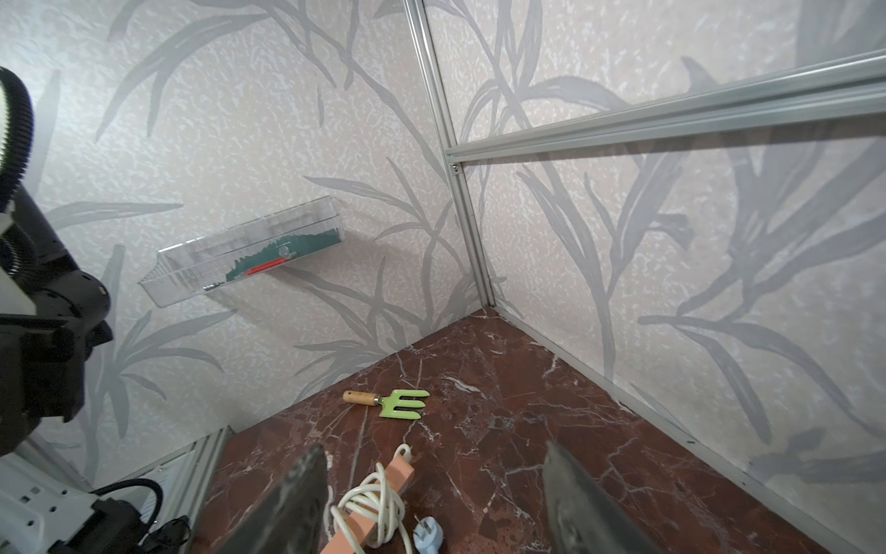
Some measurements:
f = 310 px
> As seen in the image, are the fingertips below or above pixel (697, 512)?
Above
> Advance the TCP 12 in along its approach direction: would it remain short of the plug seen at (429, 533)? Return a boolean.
False
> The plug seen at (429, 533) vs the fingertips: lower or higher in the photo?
Lower
